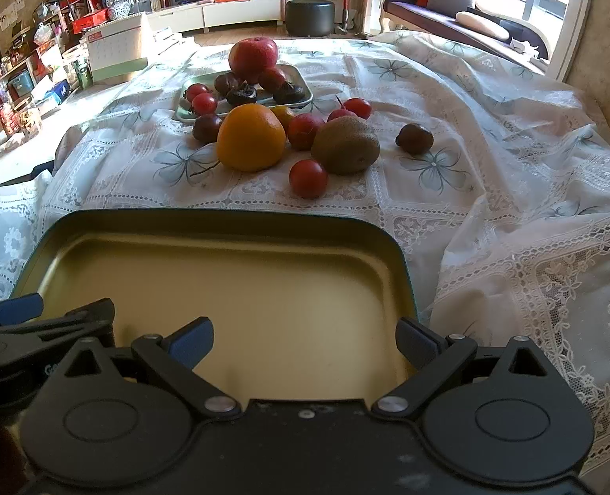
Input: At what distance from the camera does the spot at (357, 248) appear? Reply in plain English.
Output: From the lens, the spot at (357, 248) is about 22.0 centimeters away.
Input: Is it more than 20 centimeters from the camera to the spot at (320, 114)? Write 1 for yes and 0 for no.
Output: 1
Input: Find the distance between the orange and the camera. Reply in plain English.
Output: The orange is at a depth of 25.2 centimeters.
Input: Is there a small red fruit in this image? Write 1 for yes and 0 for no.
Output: 1
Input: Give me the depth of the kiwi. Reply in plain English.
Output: The kiwi is at a depth of 24.9 centimeters.
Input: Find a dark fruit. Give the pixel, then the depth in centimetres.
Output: (414, 138), 27.6 centimeters
